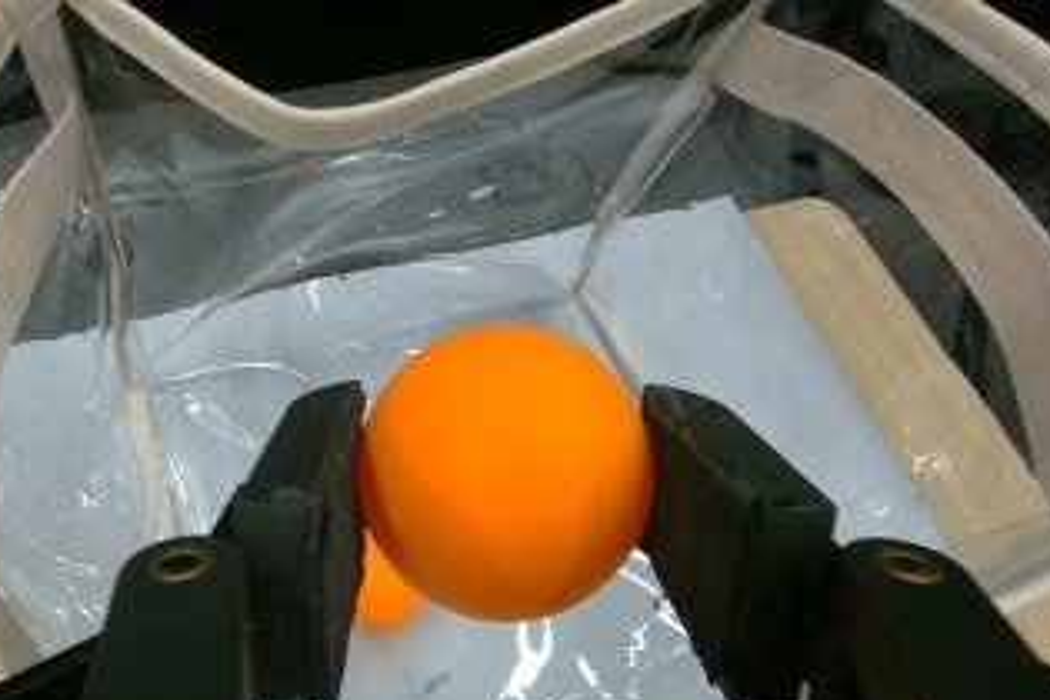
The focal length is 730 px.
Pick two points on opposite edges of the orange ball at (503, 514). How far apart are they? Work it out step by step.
Actual span: about 3.6 cm
Edges: (503, 325), (503, 621)
Span in pixels = 621 - 325 = 296 px
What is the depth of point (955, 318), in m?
0.440
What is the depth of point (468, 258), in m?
0.389
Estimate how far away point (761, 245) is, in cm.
43.7
